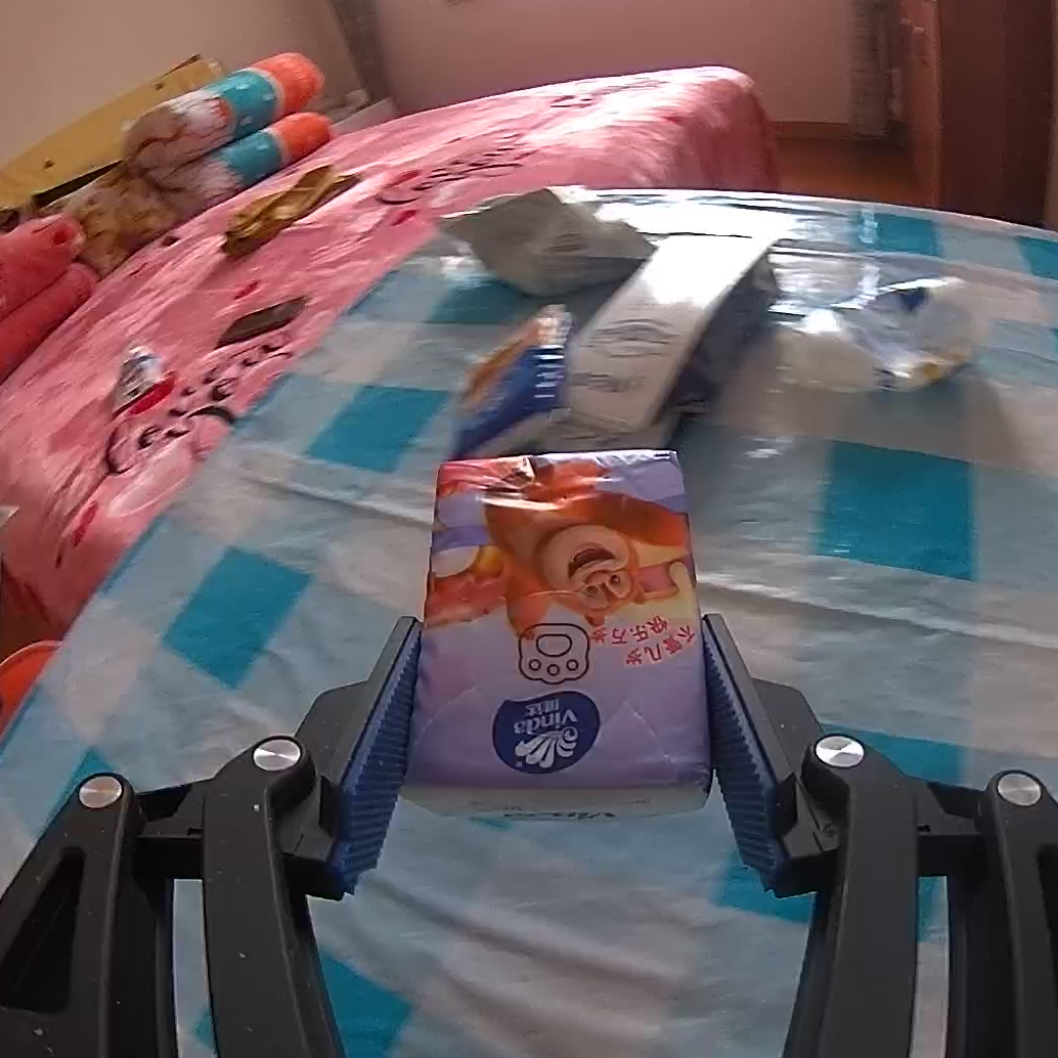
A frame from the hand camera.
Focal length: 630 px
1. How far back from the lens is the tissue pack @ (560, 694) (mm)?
102 millimeters
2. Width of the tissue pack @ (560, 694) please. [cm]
5 centimeters
